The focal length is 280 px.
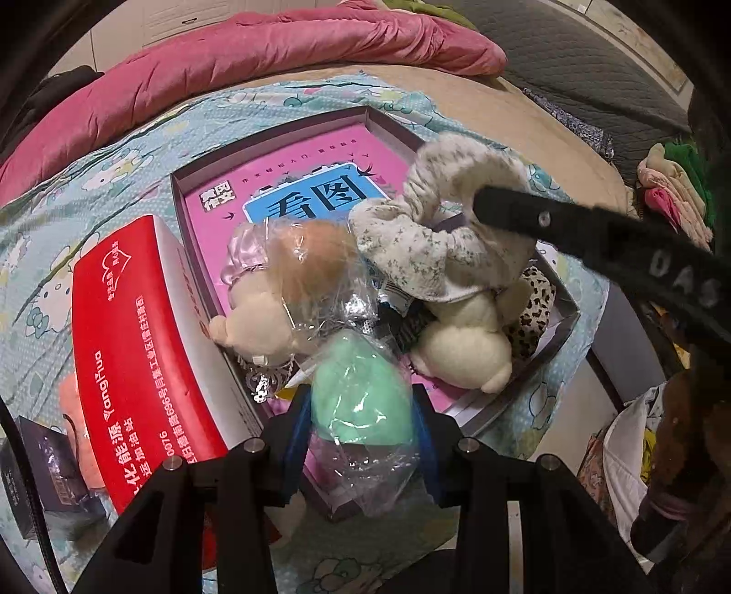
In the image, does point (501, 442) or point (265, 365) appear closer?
point (265, 365)

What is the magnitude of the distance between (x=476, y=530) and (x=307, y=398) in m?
0.08

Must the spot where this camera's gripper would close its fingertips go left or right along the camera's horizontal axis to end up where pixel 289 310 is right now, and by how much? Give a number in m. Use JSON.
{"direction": "left", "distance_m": 0.036}

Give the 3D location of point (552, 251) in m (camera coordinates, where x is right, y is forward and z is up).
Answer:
(0.216, 0.260, 0.077)

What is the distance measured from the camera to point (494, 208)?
0.352 feet

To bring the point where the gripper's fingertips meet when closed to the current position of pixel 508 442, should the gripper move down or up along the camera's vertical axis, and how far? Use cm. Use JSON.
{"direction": "down", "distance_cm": 5.4}

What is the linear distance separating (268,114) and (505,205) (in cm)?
33.8

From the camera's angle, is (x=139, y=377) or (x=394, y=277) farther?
(x=394, y=277)

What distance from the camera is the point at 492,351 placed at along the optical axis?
14.1cm

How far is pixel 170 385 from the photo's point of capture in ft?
0.28

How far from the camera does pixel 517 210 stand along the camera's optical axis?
0.10 m

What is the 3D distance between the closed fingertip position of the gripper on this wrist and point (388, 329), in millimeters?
38

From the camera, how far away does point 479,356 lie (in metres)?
0.14

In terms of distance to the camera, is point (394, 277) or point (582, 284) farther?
point (582, 284)

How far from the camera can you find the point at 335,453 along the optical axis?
0.322ft

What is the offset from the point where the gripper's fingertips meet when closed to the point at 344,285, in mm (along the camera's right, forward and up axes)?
(-9, 7, 51)

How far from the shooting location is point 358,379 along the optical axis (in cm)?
10.0

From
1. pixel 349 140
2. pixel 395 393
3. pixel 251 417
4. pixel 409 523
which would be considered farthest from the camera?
pixel 349 140

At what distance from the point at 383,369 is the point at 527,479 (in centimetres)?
6.6

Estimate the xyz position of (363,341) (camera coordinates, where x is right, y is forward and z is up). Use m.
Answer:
(0.000, 0.121, -0.010)

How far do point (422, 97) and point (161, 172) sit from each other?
1.372 feet

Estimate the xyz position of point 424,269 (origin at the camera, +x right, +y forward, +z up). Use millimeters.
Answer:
(29, 128, 24)

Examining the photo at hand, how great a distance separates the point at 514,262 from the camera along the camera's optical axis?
124 millimetres

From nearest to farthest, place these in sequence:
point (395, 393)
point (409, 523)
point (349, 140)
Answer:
point (395, 393), point (409, 523), point (349, 140)

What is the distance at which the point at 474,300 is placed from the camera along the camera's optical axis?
0.14 m

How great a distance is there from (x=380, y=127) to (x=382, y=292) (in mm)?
224

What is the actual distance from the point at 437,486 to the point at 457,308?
0.10 m
